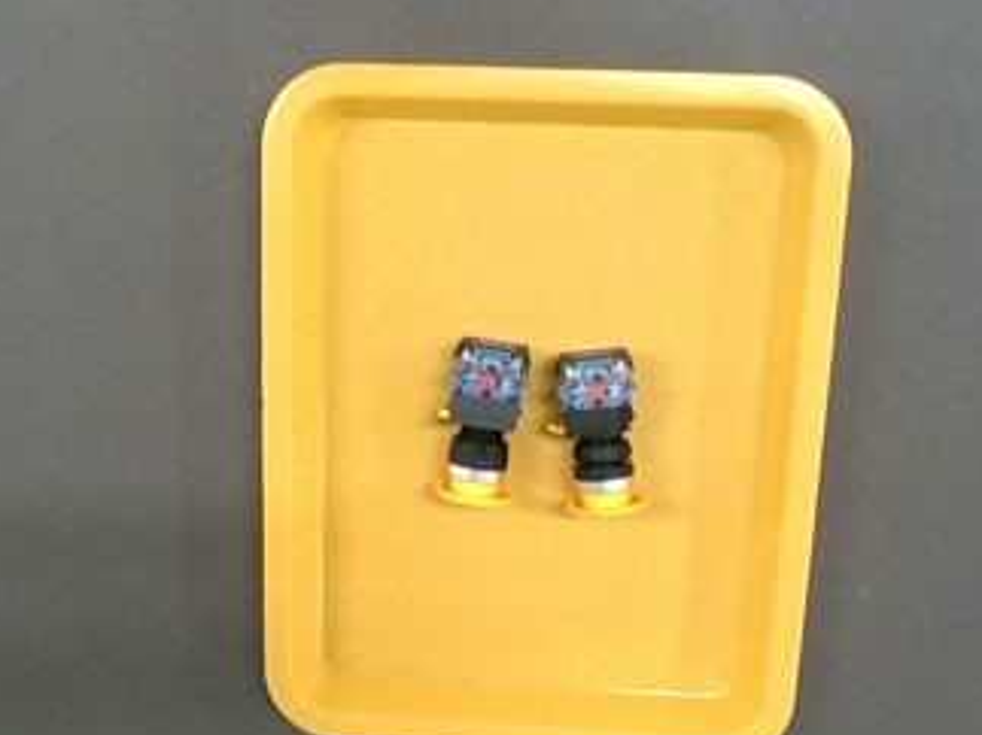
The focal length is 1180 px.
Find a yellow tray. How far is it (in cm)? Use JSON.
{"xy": [545, 208], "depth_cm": 56.4}
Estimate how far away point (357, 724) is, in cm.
60.8
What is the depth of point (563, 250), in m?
0.568
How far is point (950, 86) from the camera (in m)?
0.535
